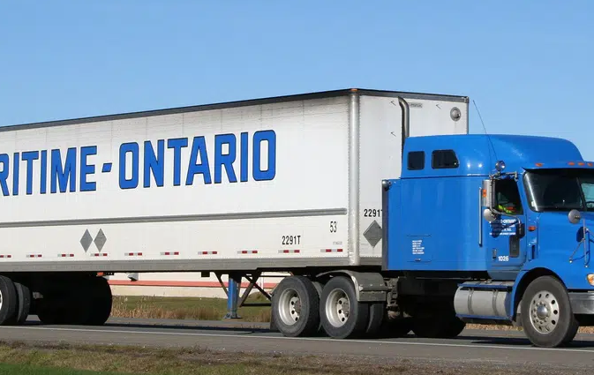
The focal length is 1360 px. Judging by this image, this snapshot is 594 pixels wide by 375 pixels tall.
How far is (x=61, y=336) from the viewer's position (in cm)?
2532

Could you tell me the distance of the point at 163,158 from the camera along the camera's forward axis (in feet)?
91.4

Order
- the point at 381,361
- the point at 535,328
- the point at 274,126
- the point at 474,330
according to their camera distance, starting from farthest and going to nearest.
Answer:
the point at 474,330
the point at 274,126
the point at 535,328
the point at 381,361

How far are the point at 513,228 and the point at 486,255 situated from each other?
767mm

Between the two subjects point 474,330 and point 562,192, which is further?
point 474,330

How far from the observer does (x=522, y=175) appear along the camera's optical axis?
2210 centimetres

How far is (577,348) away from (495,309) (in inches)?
58.1

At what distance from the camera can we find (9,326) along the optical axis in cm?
3090

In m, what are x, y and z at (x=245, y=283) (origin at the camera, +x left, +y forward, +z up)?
(1.02, 27.20, -1.92)

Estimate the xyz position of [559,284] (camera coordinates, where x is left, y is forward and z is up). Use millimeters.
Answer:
(-4086, 21118, -1514)

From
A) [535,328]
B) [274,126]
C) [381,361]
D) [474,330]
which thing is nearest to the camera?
[381,361]

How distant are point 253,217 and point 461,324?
4500mm

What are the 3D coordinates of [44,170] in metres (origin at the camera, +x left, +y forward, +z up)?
(5.66, 30.66, 0.38)

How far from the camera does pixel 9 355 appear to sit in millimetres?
20182

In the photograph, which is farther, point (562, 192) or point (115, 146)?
point (115, 146)

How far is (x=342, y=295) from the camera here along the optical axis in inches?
975

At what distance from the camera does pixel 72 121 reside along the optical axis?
98.8 feet

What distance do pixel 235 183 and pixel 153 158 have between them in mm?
2593

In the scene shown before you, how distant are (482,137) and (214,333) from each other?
730 cm

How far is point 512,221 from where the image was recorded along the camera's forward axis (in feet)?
72.3

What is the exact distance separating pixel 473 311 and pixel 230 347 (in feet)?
13.3

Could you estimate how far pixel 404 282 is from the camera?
79.9 ft
